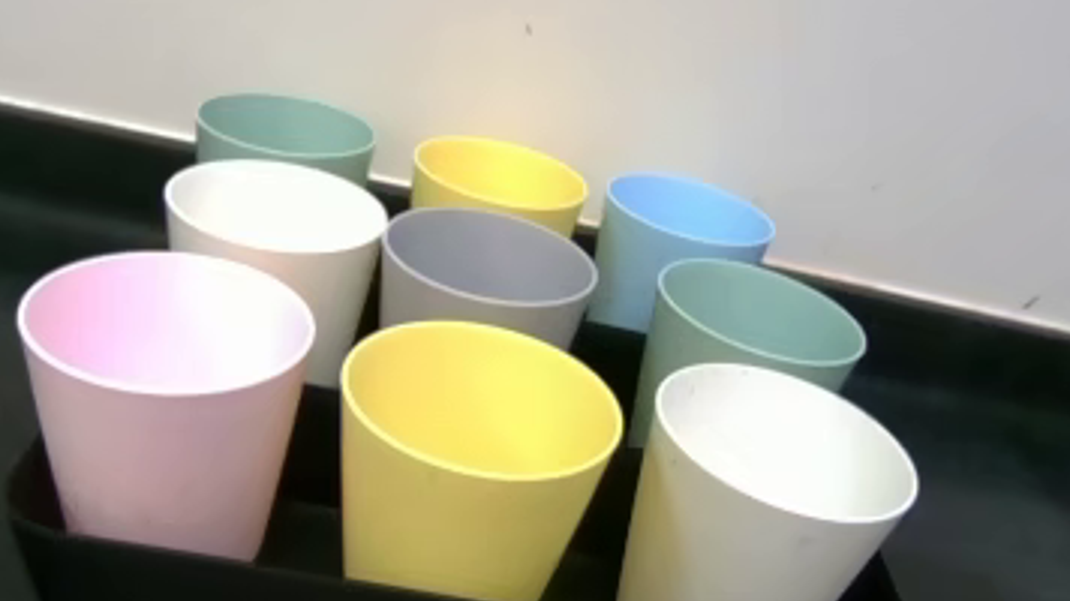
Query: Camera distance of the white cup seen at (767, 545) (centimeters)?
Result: 25.4cm.
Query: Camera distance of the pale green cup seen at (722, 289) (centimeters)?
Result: 36.9cm.
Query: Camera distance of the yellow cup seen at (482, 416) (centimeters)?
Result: 29.3cm.
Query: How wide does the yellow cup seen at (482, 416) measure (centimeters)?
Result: 6.5cm.
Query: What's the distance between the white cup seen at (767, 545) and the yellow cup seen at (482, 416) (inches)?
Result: 3.6in.
